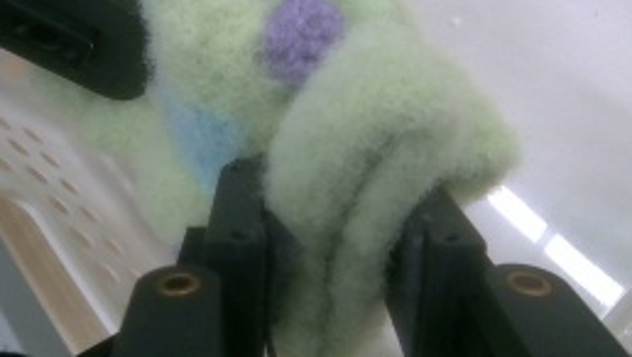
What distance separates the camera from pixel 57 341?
110 millimetres

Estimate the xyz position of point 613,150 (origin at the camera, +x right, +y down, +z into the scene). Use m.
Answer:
(0.089, -0.009, 0.168)

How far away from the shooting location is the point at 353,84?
0.073 meters

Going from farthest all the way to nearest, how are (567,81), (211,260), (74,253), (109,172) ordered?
(109,172)
(567,81)
(74,253)
(211,260)

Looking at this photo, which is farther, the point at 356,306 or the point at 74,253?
the point at 74,253

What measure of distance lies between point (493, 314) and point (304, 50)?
0.046m

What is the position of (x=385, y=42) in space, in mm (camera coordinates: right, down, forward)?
(10, -19, 76)

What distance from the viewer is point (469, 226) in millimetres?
78

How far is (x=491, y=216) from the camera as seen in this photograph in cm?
17.1

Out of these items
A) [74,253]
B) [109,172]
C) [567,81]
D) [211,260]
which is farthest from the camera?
[109,172]

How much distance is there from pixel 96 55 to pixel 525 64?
0.470ft

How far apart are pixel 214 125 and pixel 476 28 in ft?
0.434

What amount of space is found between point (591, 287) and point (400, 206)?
10.5cm

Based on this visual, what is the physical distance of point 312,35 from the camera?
0.083m

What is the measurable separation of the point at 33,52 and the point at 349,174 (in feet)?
0.185

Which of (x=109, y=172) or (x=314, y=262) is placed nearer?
(x=314, y=262)

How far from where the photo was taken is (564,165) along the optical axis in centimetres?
17.0

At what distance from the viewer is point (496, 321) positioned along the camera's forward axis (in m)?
0.067

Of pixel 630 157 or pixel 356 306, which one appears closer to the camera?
pixel 356 306

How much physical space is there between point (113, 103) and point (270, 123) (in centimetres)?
3.7

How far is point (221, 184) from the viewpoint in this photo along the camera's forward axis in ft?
0.282

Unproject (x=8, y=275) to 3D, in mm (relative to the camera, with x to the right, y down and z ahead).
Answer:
(-70, 22, 116)

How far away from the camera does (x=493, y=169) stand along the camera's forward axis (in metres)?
0.096
